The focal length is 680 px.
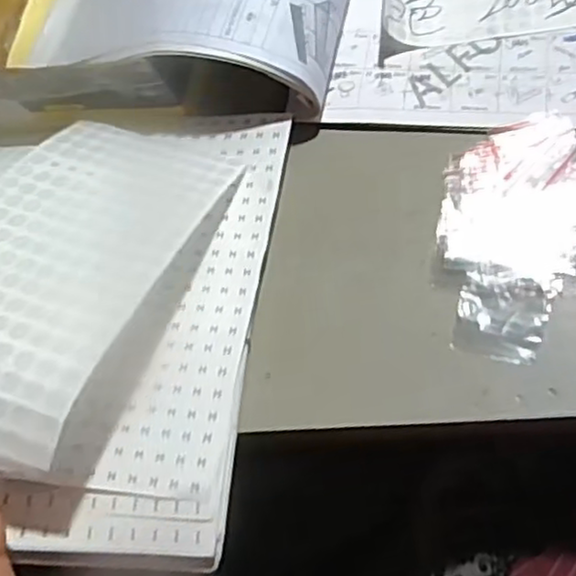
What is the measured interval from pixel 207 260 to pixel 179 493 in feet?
0.423

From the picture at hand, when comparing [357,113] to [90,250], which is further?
[357,113]

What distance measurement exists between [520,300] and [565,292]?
0.087 feet

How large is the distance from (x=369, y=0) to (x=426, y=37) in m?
0.060

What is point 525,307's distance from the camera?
1.260 ft

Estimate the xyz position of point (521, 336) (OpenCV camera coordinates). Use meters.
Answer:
(0.133, 0.027, 0.380)

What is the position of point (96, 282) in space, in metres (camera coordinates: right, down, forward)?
(-0.096, -0.007, 0.390)

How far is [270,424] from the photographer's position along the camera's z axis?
0.409m

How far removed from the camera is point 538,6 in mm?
451

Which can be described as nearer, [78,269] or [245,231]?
[78,269]

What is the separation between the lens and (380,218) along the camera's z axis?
0.433 m

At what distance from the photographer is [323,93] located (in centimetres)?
44.7

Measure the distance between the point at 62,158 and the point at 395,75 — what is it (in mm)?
222

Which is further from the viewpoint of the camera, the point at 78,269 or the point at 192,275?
the point at 192,275

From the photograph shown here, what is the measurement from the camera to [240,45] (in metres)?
0.419

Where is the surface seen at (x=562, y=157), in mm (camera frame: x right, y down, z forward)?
(173, -81, 400)

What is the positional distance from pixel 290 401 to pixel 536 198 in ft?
0.617

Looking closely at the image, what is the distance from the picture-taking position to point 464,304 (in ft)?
1.295

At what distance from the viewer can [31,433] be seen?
362 millimetres

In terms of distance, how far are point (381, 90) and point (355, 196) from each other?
0.082 meters

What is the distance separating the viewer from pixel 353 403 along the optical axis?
40.2 centimetres
